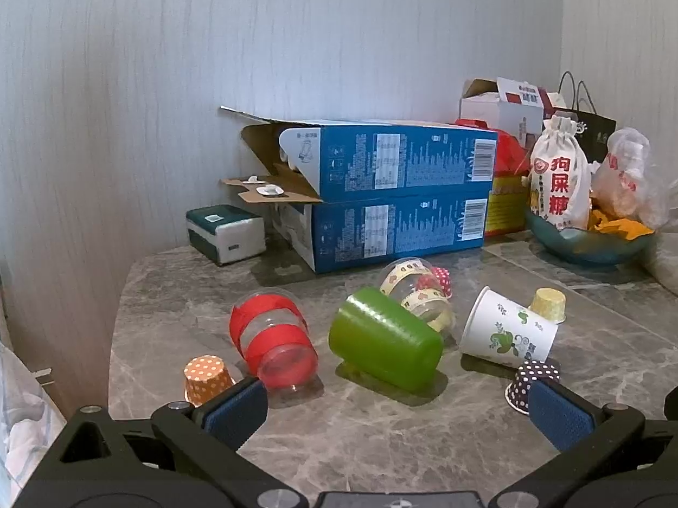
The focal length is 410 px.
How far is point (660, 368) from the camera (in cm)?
37.0
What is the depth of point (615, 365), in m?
0.378
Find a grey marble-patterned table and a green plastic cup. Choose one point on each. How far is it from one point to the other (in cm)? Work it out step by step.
Grey marble-patterned table: pixel (397, 424), depth ≈ 30.6 cm
Green plastic cup: pixel (385, 339), depth ≈ 32.4 cm
Difference in the image plane ≈ 6.7 cm
Depth difference = 32.4 - 30.6 = 1.8 cm
Distance = √(difference in the image plane² + depth difference²) = √(6.7² + 1.8²) = 6.9 cm
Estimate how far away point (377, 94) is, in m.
0.750
